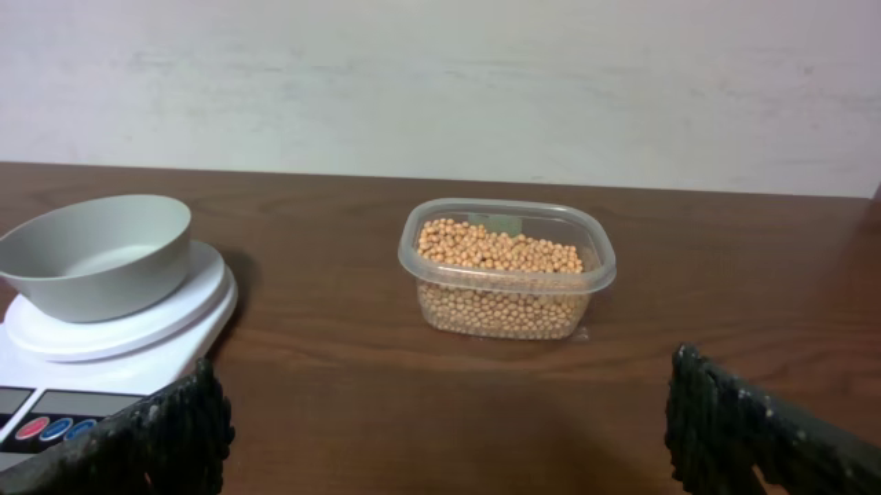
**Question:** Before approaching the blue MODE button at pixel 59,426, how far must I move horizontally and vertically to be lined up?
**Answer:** Left 8.6 inches, down 5.2 inches

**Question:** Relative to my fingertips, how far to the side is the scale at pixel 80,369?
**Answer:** Left 9.2 inches

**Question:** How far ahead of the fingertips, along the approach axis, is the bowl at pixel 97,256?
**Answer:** 9.8 inches

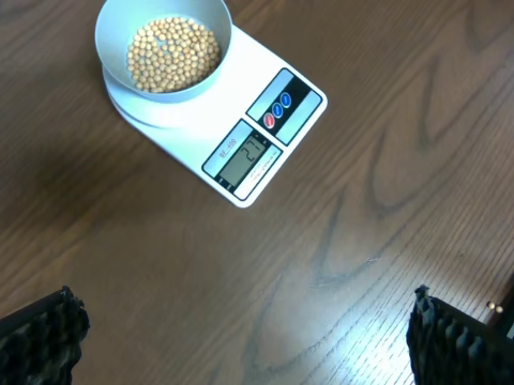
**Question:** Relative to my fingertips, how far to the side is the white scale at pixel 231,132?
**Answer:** Left 0.7 inches

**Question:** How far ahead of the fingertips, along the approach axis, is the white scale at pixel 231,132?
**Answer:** 10.8 inches

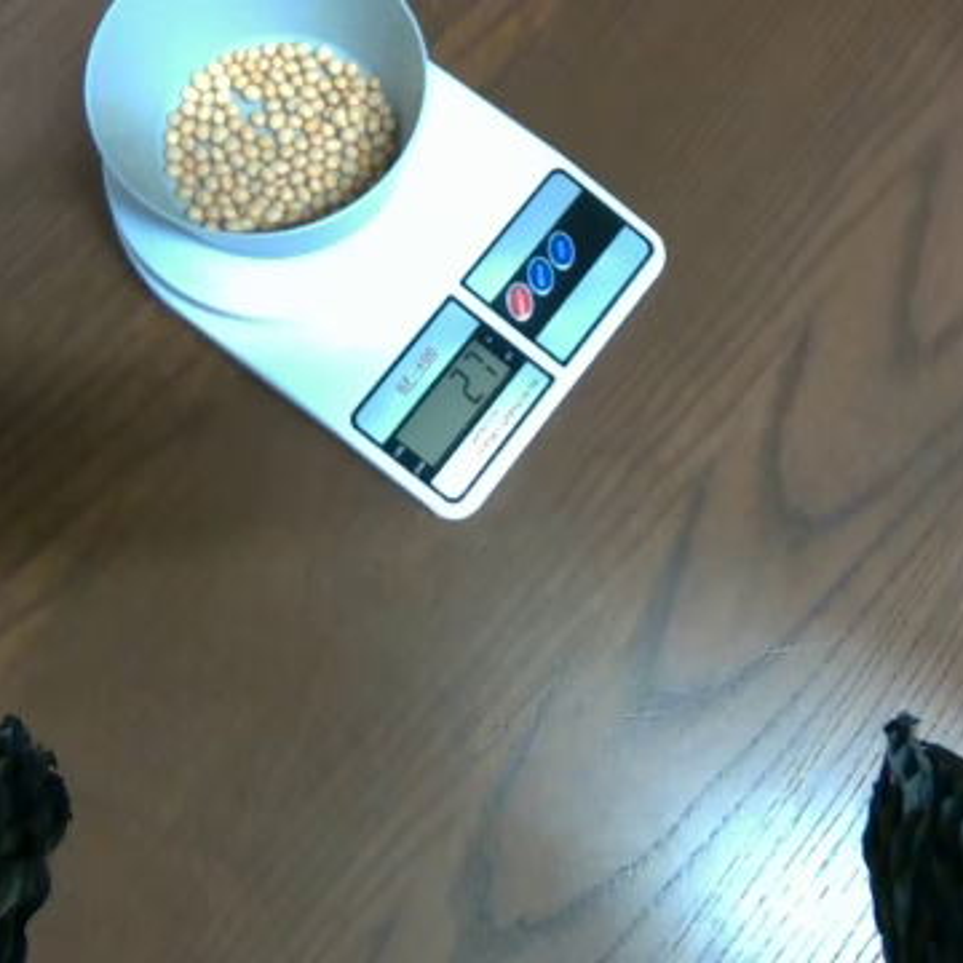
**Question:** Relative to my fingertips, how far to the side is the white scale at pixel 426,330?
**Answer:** Left 0.7 inches

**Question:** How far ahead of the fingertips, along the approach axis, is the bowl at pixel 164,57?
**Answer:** 11.7 inches

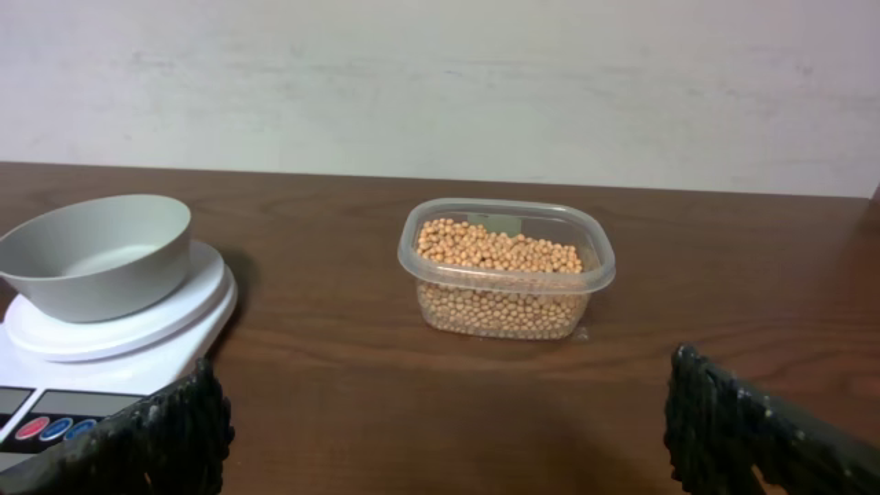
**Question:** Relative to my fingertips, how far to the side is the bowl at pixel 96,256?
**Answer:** Left 11.0 inches

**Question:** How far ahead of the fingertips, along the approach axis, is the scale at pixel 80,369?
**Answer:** 6.1 inches

